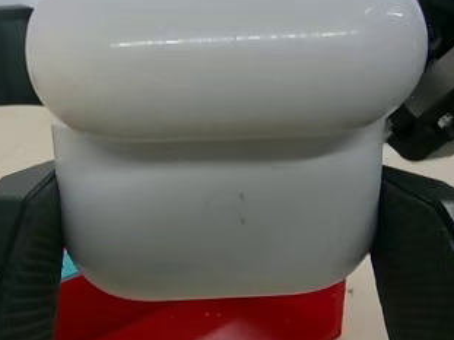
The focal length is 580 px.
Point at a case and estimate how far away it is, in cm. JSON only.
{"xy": [221, 129], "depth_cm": 7.8}
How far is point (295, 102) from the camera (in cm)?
7.5
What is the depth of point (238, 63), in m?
0.07
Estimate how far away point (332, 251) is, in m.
0.09
